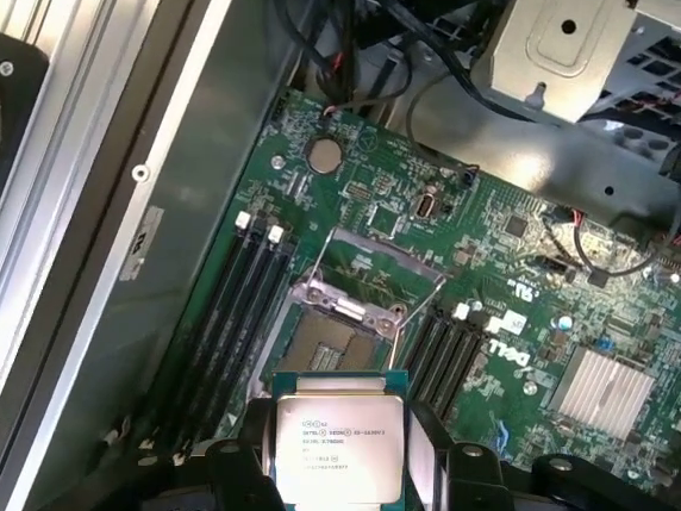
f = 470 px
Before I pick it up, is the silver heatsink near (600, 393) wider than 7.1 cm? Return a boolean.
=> false
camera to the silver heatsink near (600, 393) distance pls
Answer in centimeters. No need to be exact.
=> roughly 27 cm
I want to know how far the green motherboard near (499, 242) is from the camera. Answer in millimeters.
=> roughly 279 mm
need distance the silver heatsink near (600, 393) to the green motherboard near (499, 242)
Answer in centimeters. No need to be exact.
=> roughly 11 cm
